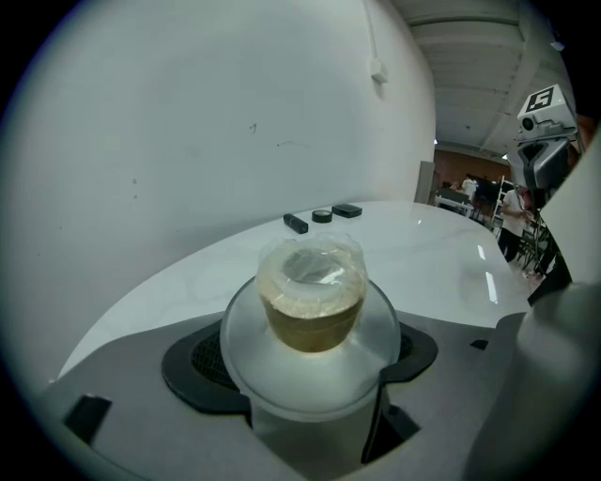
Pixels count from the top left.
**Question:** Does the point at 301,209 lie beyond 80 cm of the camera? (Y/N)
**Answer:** N.

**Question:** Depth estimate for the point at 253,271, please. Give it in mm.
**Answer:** 180 mm.

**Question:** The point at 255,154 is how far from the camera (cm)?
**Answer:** 26.7 cm.

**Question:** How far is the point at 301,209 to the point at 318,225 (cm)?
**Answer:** 11.0 cm.

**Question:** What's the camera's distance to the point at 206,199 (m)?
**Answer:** 0.242 m.

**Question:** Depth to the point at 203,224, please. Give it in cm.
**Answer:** 25.4 cm.

